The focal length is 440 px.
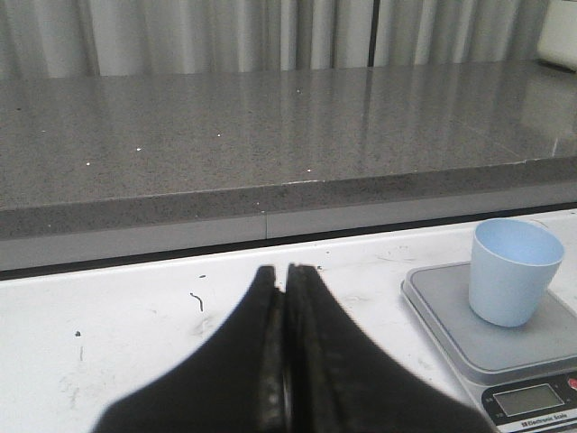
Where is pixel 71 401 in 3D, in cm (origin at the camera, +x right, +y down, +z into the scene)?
(-19.1, 18.1, 39.2)

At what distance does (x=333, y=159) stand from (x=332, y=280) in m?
0.181

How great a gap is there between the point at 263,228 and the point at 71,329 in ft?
0.819

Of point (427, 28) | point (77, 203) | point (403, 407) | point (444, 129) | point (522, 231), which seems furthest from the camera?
point (427, 28)

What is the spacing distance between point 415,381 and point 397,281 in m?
0.490

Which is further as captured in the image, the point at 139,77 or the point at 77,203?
the point at 139,77

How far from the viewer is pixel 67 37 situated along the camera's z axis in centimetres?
102.4

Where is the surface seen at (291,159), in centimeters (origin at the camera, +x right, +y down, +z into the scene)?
(0.3, -5.3, 63.0)

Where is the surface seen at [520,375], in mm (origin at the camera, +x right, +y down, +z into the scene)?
(201, 155, 387)

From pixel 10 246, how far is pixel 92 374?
0.691ft

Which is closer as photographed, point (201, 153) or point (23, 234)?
point (23, 234)

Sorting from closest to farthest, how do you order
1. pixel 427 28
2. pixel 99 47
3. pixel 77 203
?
pixel 77 203 → pixel 99 47 → pixel 427 28

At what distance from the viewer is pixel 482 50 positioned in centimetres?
127.5

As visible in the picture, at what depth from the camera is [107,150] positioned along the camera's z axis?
653 millimetres

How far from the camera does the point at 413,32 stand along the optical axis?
3.886 feet

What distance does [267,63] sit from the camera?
115.9cm

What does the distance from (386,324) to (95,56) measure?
963 mm

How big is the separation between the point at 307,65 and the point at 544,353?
93.9 centimetres

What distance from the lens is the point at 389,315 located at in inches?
19.22

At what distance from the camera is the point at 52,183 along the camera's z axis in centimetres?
55.7

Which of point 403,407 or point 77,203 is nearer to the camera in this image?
point 403,407

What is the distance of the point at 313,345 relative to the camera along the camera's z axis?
0.267 ft

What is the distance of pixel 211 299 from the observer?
510 mm
